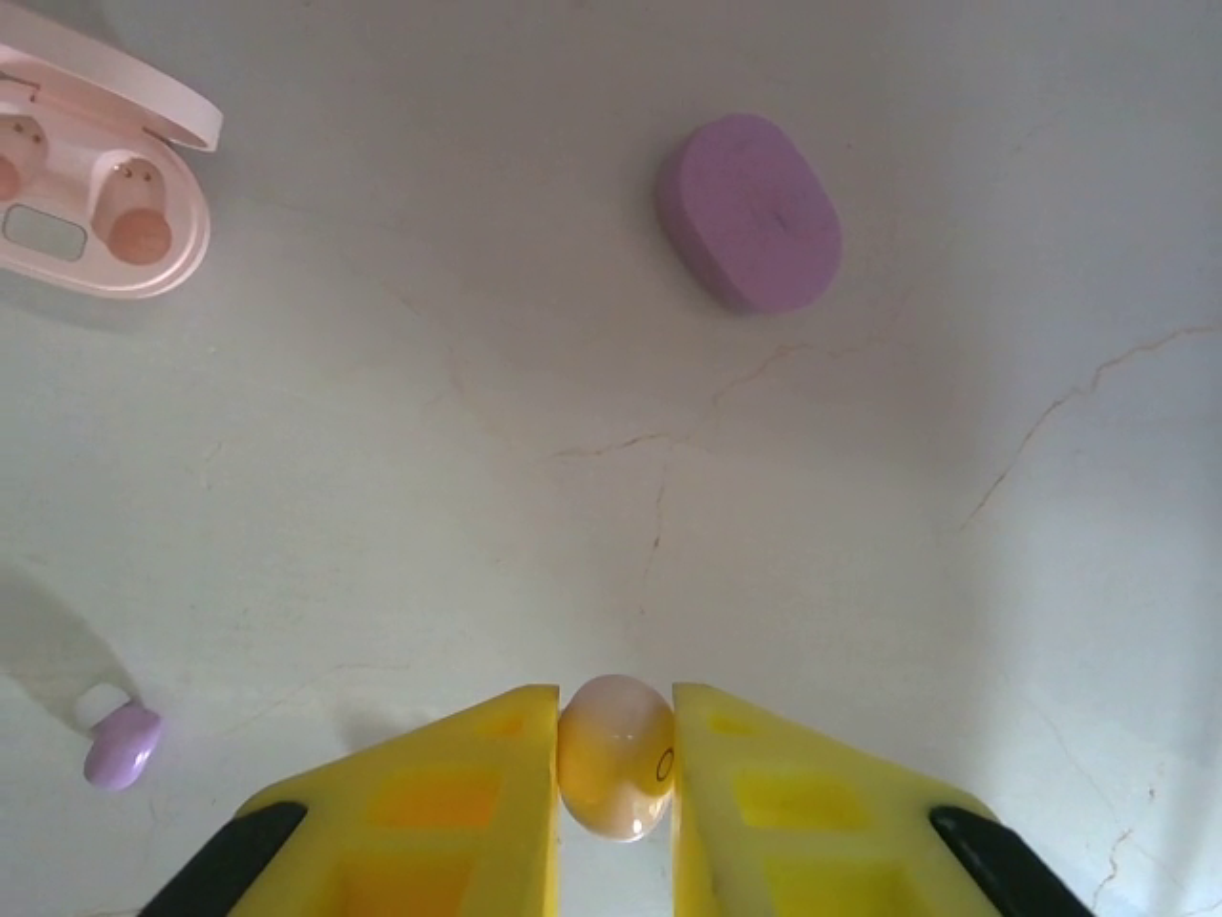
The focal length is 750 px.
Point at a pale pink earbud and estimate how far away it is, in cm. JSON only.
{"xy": [615, 770], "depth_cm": 8.4}
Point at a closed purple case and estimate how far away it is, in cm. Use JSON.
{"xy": [749, 213], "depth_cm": 21.3}
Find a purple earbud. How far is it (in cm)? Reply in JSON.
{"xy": [121, 747], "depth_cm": 19.7}
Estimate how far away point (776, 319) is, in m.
0.247
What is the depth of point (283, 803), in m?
0.065
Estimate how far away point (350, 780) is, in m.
0.068
